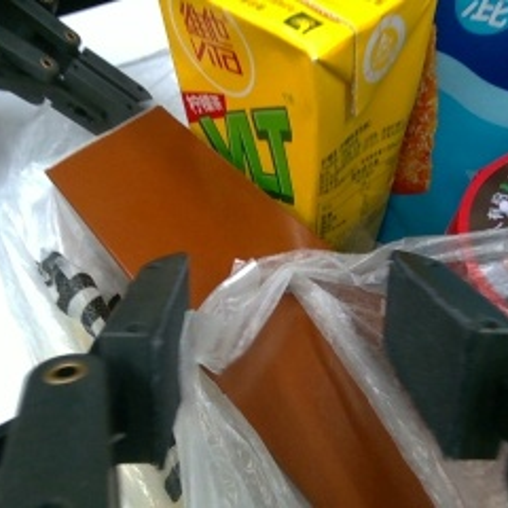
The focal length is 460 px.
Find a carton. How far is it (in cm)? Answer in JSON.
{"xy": [297, 70], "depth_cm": 9.9}
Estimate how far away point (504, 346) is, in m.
0.066
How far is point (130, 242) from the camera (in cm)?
13.1
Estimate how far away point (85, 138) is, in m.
0.246
